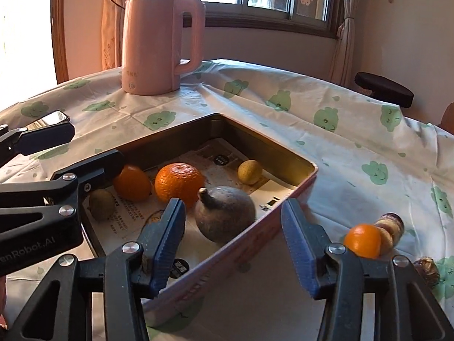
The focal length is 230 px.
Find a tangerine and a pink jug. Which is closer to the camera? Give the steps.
Tangerine: pixel (178, 180), depth ~ 19.1 cm
Pink jug: pixel (153, 67), depth ~ 42.4 cm
Compare the depths: 19.1 < 42.4
Closer to the camera: tangerine
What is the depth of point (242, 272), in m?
0.16
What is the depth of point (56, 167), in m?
0.23
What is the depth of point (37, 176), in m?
0.20
